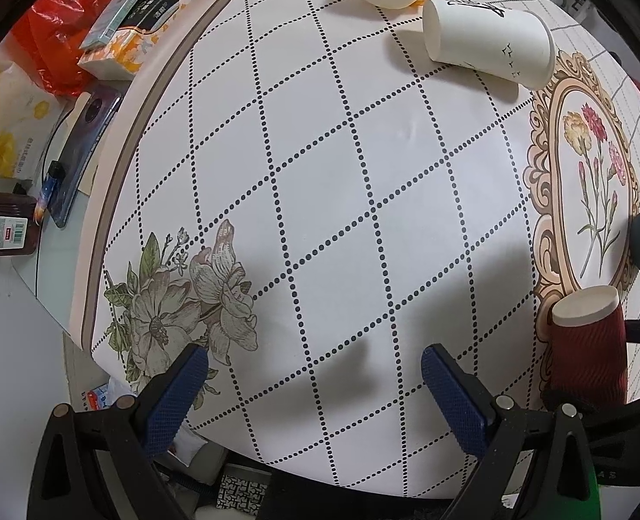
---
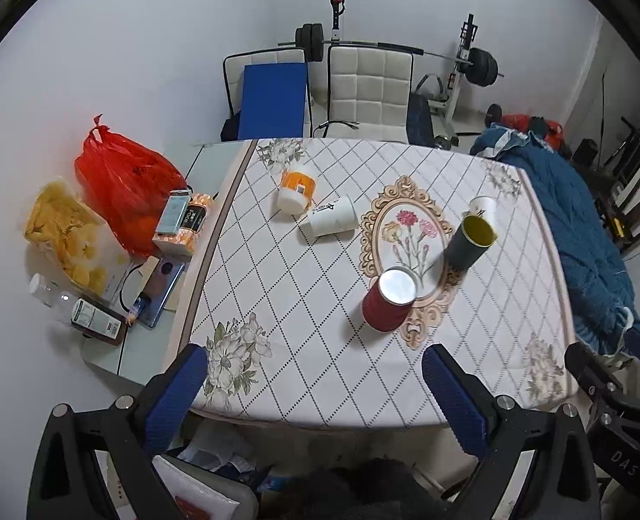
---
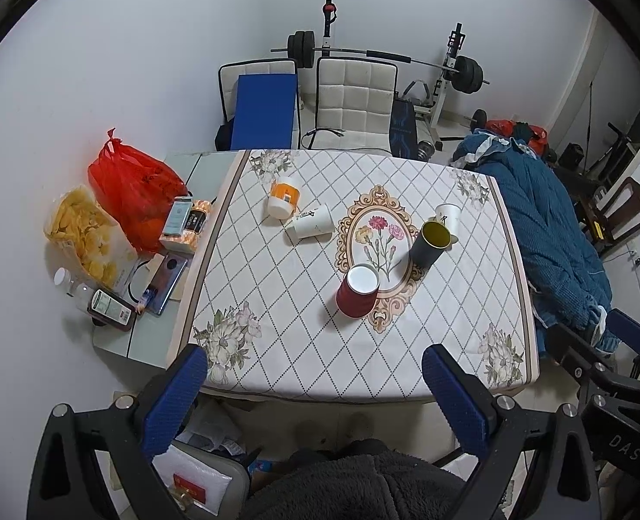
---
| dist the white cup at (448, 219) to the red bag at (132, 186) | 81.1 centimeters |
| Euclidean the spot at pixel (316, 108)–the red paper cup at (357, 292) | 119.8 centimeters |
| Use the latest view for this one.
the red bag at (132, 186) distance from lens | 52.9 centimeters |
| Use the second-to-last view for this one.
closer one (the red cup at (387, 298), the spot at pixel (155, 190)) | the red cup at (387, 298) |
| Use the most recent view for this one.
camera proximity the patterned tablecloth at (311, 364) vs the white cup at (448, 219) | the patterned tablecloth |
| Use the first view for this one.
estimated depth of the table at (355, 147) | 16.2 centimeters |
